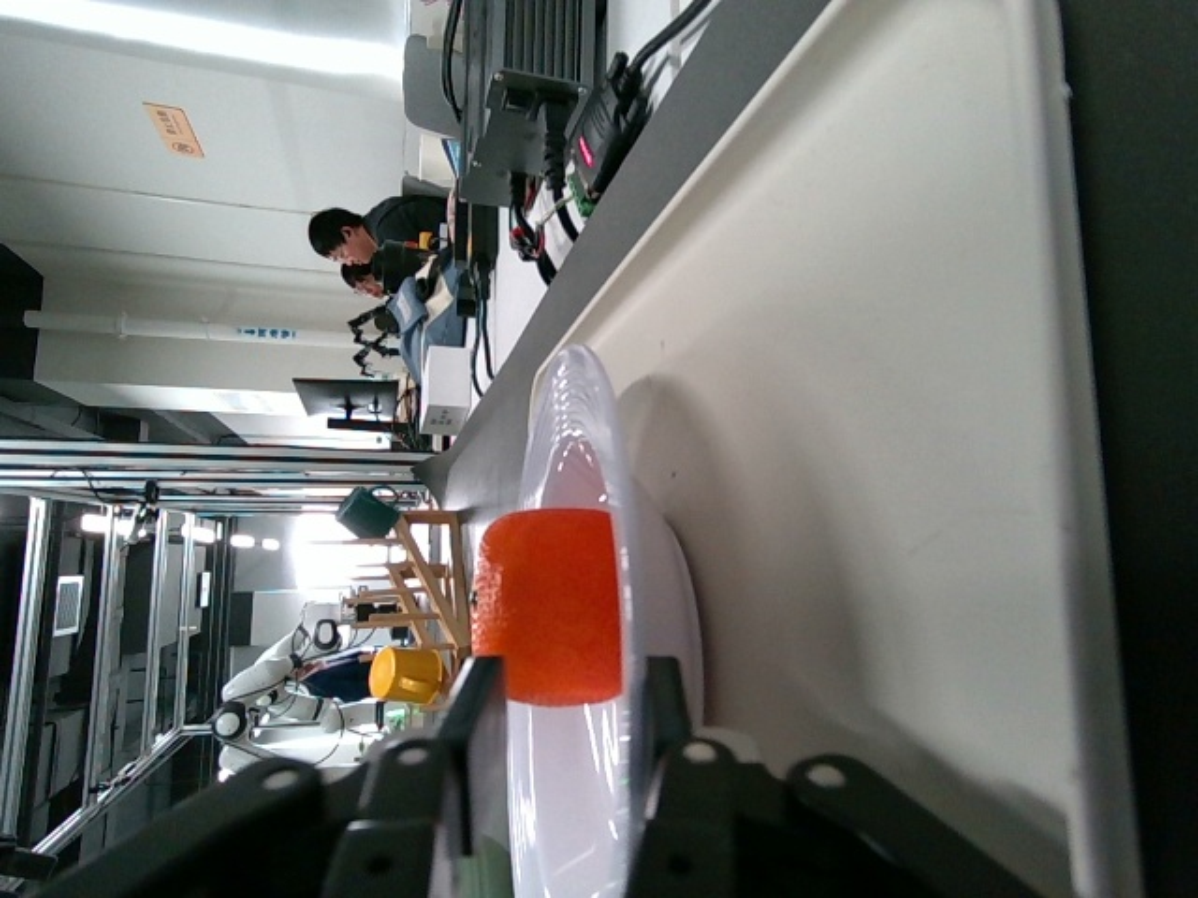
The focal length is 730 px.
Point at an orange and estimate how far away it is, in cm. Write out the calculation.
Position in the image: (547, 588)
Edges: (540, 509), (549, 703)
Size in the image = √((549 - 540)² + (703 - 509)²) = 194 px
Actual size ≈ 5.8 cm
Depth = focal length · actual size / size in the image = 730 · 5.8 / 194 = 21.8 cm
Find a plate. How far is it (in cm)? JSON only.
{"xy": [575, 775], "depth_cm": 28.5}
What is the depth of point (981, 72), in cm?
11.8
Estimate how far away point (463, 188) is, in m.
0.598
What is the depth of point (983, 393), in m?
0.116
